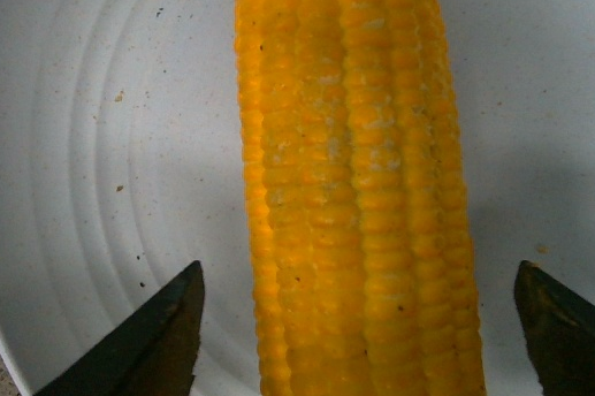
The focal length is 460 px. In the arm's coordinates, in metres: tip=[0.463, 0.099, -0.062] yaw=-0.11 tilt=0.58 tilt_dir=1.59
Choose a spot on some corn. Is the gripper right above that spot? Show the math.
Corn: pixel (353, 177)
Spot straight below the gripper: (349, 272)
Gap right in the picture ≈ 0.001 m
Gap up in the picture ≈ 0.020 m
Picture right, in the arm's axes = (cos(yaw), sin(yaw)) = (cos(-0.11), sin(-0.11)) = (0.994, -0.110)
Picture up, in the arm's axes = (-sin(yaw), cos(yaw)) = (0.110, 0.994)
Move = gap right × picture right + gap up × picture up = 0.001 × (0.994, -0.110) + 0.020 × (0.110, 0.994) = (0.003, 0.020) m
New position = tip + move = (0.463, 0.099) + (0.003, 0.020) = (0.466, 0.119) m
Length of the move = √(0.003² + 0.020²) = 0.02022 m
Lined up (within 0.02 m)? 0.02022 ≥ 0.02, so no
